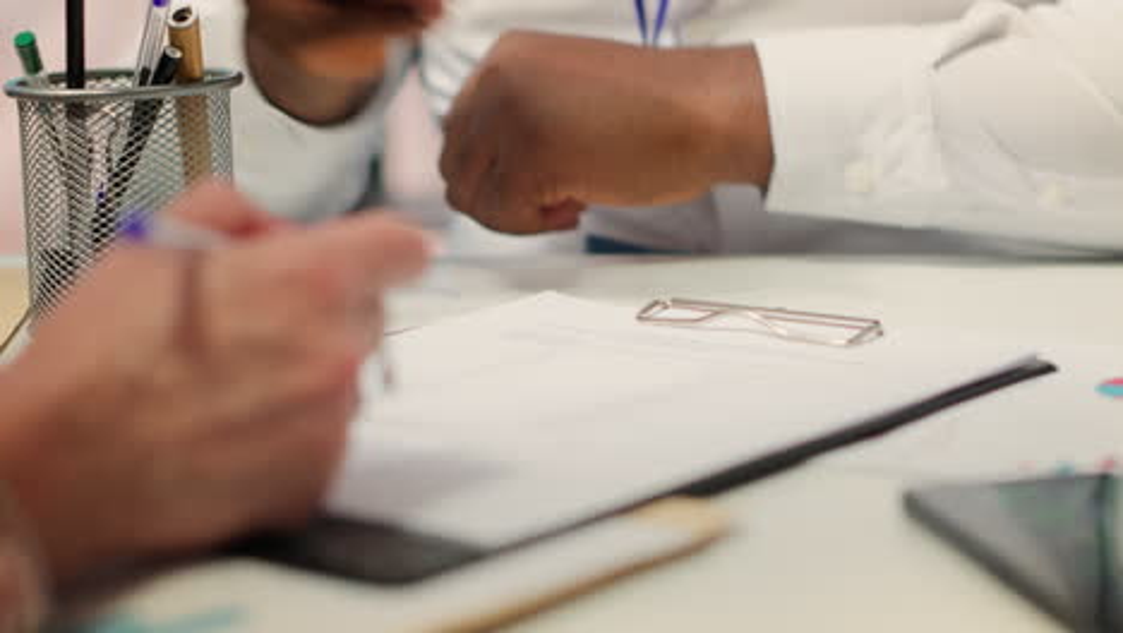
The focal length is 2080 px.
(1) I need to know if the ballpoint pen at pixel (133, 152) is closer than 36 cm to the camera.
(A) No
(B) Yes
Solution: A
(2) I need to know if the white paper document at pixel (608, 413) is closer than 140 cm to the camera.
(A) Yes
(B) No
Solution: A
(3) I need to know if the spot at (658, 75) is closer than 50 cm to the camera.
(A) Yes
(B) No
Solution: B
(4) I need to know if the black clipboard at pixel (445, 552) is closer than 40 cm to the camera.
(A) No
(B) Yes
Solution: A
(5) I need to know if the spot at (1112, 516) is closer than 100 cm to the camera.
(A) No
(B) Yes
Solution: B
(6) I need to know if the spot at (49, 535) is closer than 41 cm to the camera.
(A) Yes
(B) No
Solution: B
